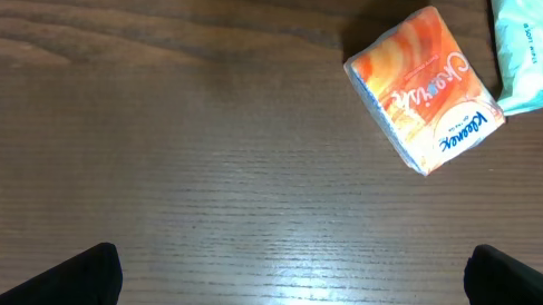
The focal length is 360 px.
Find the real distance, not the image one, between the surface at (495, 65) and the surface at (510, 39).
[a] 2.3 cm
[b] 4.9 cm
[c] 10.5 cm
[a] 2.3 cm
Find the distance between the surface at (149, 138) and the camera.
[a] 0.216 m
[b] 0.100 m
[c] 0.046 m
[a] 0.216 m
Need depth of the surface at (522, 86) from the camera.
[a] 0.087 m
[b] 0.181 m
[b] 0.181 m
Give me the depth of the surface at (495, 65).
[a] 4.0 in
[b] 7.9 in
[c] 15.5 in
[b] 7.9 in
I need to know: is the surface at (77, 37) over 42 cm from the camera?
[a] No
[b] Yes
[a] No
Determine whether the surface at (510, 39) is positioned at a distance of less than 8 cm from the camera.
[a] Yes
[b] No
[b] No
